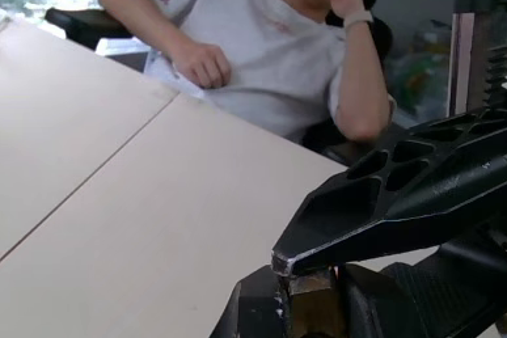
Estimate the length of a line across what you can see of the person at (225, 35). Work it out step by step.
Real span ≈ 45.1 cm
Edges: (137, 37), (373, 33)
Apparent span = √((373 - 137)² + (37 - 33)²) = 236 px
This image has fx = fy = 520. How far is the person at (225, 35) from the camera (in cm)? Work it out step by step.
Distance = focal length · real span / apparent span = 520 · 45.1 / 236 = 99.4 cm
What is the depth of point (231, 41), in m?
1.004
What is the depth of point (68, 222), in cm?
34.5
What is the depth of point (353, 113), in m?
0.977
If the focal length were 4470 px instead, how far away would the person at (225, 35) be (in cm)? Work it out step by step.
Distance = focal length · real span / apparent span = 4470 · 45.1 / 236 = 854.2 cm
